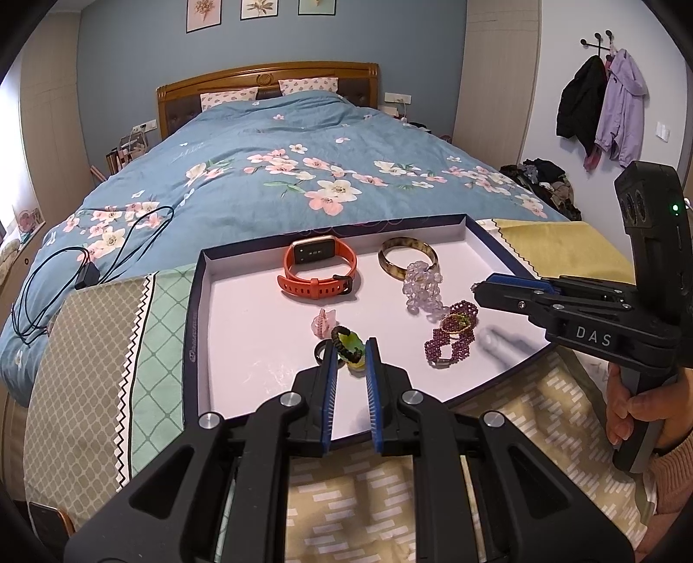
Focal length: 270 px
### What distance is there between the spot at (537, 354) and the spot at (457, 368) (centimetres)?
6.4 centimetres

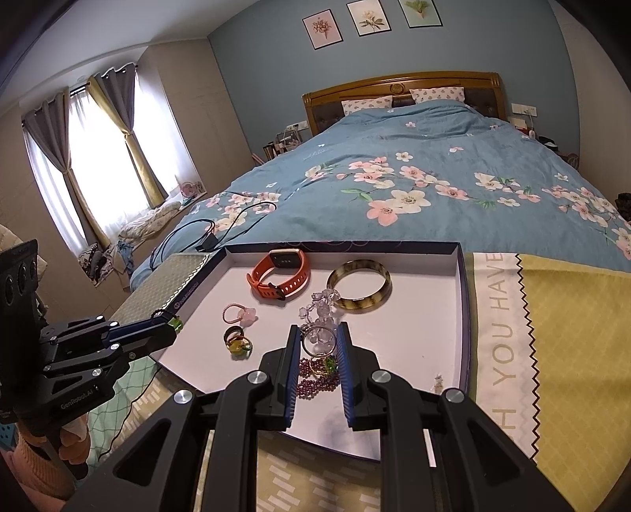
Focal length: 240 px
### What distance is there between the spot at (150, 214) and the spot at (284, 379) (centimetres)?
247.4 centimetres

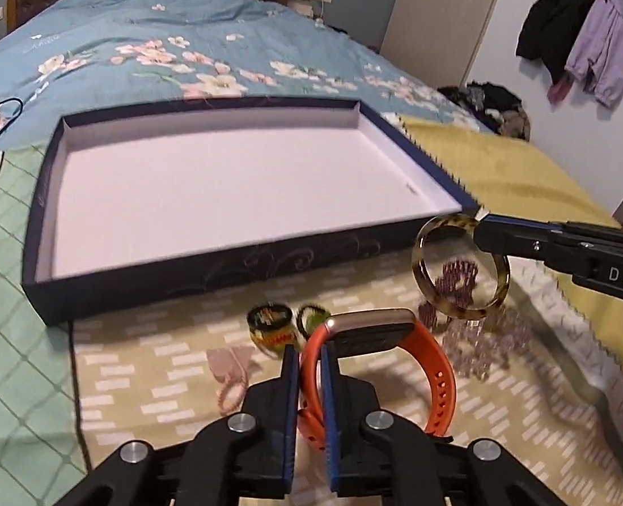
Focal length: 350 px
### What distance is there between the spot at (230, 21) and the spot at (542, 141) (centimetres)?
158.9 centimetres

